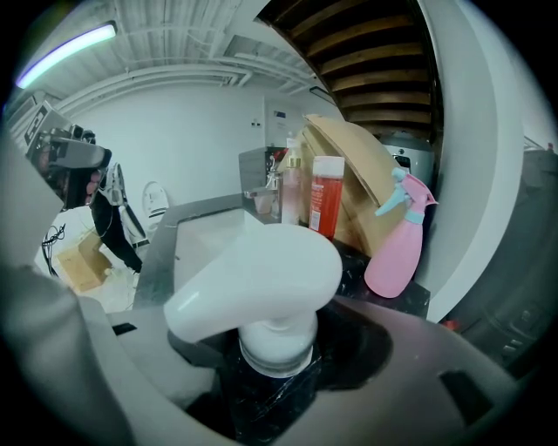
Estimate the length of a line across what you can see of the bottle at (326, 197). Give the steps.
Actual size ≈ 5.5 cm
Edges: (311, 196), (340, 198)
Size in the image = √((340 - 311)² + (198 - 196)²) = 29 px
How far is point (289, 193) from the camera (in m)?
0.359
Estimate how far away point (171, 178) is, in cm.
164.8
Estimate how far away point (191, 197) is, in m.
1.949
